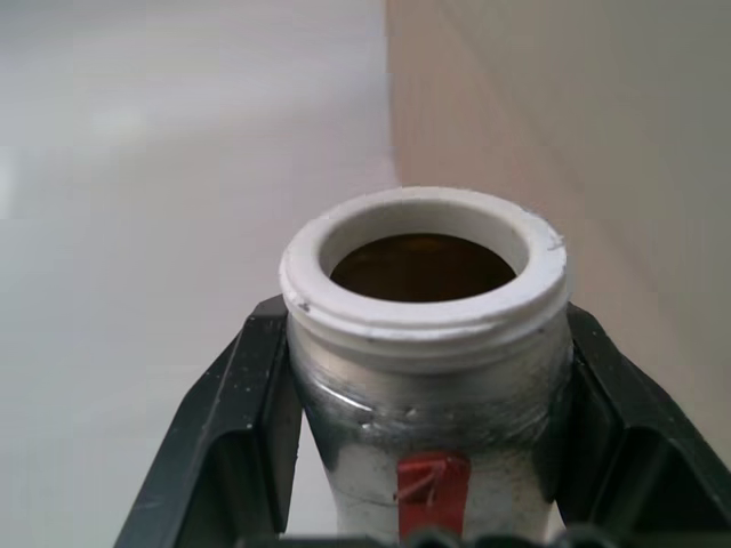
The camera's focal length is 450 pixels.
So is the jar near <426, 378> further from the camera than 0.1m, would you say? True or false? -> false
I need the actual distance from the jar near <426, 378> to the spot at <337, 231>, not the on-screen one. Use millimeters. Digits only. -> 28
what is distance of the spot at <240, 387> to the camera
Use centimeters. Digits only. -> 6.5
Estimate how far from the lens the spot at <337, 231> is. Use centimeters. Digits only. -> 7.2
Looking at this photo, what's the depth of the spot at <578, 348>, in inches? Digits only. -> 2.7
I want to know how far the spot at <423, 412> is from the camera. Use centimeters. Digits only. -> 6.1
